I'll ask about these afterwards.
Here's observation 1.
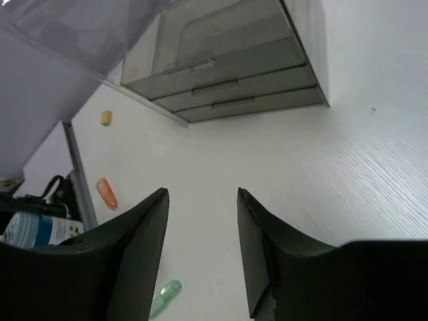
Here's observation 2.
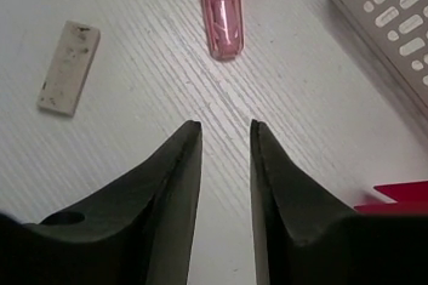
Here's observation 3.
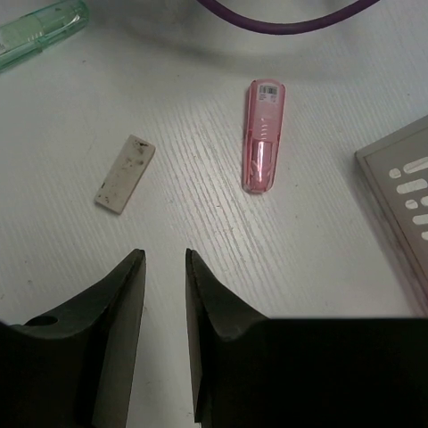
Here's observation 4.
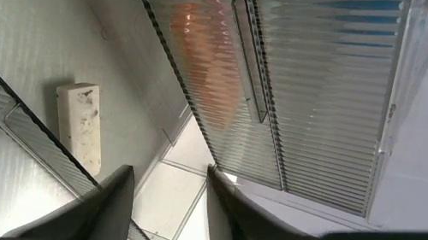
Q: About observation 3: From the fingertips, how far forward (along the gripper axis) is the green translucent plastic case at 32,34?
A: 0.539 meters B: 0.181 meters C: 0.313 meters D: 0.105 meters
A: B
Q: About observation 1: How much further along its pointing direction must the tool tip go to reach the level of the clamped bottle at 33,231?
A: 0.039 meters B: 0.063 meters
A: A
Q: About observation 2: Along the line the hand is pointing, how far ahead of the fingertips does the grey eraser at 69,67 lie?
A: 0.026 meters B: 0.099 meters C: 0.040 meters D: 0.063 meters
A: B
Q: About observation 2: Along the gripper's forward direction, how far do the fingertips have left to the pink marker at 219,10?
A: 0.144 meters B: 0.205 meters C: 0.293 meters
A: A
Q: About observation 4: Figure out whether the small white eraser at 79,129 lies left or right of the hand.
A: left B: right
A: A
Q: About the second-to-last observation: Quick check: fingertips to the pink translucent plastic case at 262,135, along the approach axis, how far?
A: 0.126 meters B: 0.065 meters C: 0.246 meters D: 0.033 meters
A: A
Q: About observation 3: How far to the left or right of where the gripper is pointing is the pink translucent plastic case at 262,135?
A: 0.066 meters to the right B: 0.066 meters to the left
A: A
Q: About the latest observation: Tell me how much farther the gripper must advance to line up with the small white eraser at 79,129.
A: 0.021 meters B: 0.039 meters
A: B
